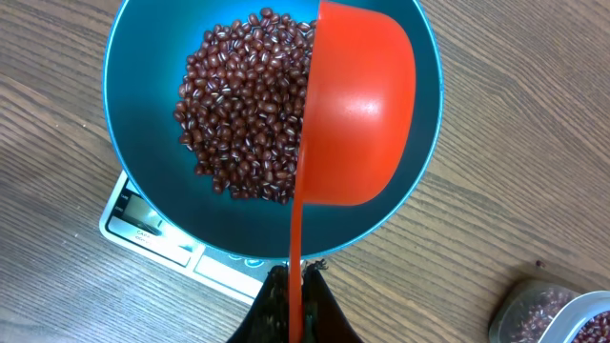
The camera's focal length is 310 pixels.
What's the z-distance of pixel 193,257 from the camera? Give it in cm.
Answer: 24 cm
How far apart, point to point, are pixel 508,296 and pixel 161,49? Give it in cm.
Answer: 34 cm
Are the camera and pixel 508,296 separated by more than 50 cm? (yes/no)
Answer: no
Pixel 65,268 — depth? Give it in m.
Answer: 0.24 m
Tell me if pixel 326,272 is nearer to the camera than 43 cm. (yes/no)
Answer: yes
